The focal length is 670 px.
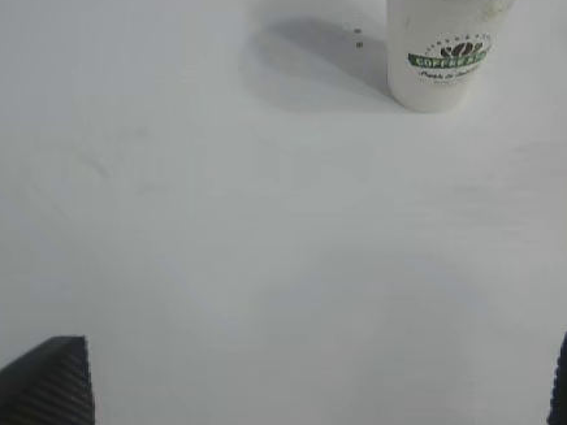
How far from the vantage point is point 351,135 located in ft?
1.457

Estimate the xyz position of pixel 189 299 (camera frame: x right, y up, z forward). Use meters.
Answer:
(-0.054, -0.050, 0.389)

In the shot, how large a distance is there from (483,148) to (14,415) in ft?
1.265

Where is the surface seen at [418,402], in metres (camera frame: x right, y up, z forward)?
(0.072, -0.102, 0.355)

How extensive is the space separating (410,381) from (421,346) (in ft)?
0.070

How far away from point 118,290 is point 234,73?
17.3 centimetres

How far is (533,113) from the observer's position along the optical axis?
1.476ft

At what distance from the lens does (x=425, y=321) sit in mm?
377

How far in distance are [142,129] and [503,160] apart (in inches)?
9.36

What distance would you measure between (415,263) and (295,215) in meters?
0.079

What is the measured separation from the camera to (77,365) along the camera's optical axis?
0.389 feet

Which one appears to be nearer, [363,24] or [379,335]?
[379,335]

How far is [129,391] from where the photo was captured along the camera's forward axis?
363mm

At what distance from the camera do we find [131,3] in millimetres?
508

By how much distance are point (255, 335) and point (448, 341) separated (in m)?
0.108

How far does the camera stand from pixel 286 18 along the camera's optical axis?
1.633 feet

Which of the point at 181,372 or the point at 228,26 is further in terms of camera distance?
the point at 228,26

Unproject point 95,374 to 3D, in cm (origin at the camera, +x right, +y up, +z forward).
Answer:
(-10.1, -8.8, 36.9)

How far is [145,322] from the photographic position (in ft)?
1.255

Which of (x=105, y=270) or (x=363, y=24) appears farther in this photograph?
(x=363, y=24)

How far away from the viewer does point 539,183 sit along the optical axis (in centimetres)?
42.2
